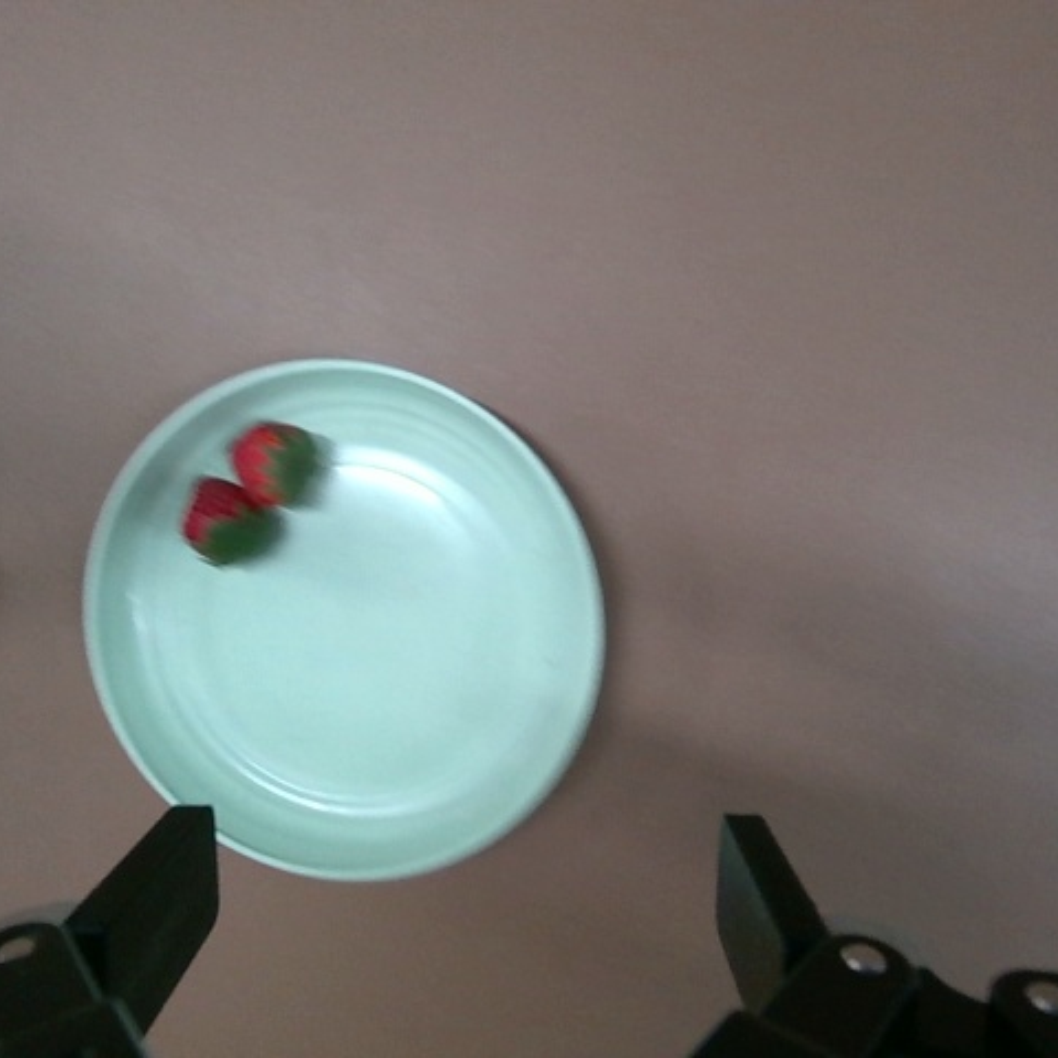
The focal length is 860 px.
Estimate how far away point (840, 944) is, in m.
0.108
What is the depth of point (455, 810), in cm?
33.4
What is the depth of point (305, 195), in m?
0.331
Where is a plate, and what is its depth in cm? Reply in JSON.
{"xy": [450, 748], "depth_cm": 34.2}
